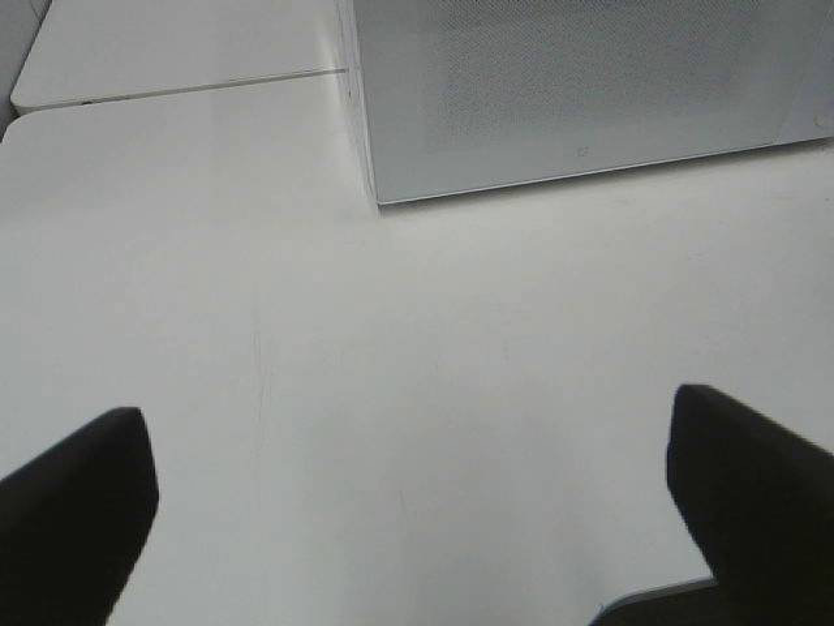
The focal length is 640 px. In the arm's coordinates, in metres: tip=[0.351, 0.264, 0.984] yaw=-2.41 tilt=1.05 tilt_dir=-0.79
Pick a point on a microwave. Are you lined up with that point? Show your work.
Microwave: pixel (476, 94)
Where the gripper would land if it went straight down: below the image
Error right in the image ≈ 0.035 m
Error up in the image ≈ 0.345 m
Image right, in the arm's axes = (cos(yaw), sin(yaw)) = (cos(-2.41), sin(-2.41)) = (-0.744, -0.668)
Image up, in the arm's axes = (-sin(yaw), cos(yaw)) = (0.668, -0.744)
Move = error right × image right + error up × image up = 0.035 × (-0.744, -0.668) + 0.345 × (0.668, -0.744) = (0.204, -0.280) m
Target = tip + move = (0.351, 0.264) + (0.204, -0.280) = (0.555, -0.016) m
Distance to move = √(0.204² + (-0.280)²) = 0.346 m
Lined up (within 0.02 m)? 0.346 ≥ 0.02, so no
